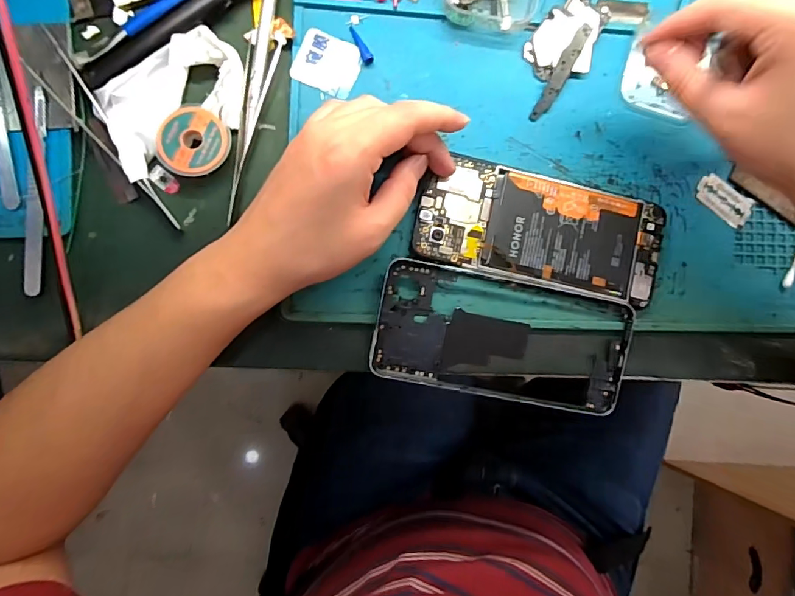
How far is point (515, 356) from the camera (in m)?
0.292
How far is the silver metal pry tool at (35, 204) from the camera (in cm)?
27.7
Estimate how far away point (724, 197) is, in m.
0.316
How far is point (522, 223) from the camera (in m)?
0.296
